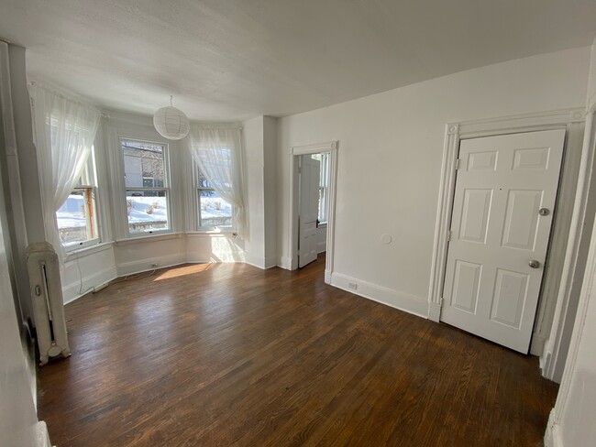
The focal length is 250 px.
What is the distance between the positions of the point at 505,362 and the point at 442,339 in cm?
50

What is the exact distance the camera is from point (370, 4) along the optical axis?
1.58 meters

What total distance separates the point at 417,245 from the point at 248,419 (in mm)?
2371

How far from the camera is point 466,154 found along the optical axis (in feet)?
8.11

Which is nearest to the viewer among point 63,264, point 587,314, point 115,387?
point 587,314

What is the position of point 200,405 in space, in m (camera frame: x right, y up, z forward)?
(-0.69, -1.29, 1.74)

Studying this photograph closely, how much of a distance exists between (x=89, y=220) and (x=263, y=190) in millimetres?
2637

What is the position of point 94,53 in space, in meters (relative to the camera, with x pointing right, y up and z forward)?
(-1.81, 1.51, 2.18)

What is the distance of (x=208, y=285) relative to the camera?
3752mm

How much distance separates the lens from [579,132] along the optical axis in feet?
6.43

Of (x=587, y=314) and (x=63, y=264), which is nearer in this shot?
(x=587, y=314)

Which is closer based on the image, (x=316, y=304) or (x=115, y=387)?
(x=115, y=387)

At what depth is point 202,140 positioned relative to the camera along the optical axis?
4484 mm

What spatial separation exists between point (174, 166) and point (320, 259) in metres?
3.33

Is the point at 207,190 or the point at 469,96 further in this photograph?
the point at 207,190

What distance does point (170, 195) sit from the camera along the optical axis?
14.9 ft

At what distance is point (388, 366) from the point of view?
2.12 m

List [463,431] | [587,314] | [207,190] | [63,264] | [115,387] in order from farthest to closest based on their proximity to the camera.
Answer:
1. [207,190]
2. [63,264]
3. [115,387]
4. [463,431]
5. [587,314]

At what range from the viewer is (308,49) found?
6.91ft

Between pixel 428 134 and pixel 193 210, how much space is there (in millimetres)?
4092

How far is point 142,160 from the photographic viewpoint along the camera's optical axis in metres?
4.21

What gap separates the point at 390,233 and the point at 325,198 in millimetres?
2873

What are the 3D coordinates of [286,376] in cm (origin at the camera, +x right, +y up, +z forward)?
(-9, -125, 201)
